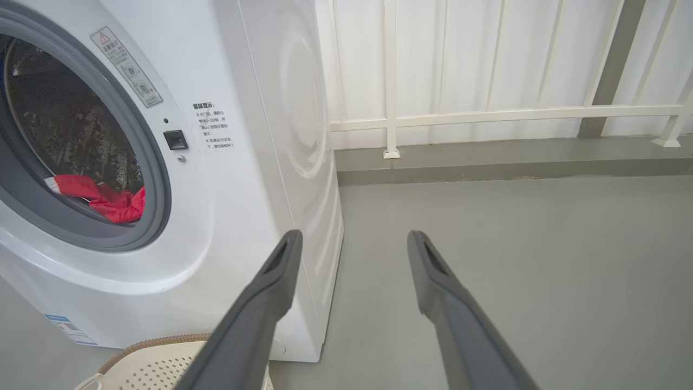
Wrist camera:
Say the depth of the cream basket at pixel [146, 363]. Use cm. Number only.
45.4
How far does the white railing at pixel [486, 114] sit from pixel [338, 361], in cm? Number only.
107.5
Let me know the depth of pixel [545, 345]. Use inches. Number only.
19.7
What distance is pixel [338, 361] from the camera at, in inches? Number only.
20.7
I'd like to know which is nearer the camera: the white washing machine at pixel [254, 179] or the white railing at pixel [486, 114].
white washing machine
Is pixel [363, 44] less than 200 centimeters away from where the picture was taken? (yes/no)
yes
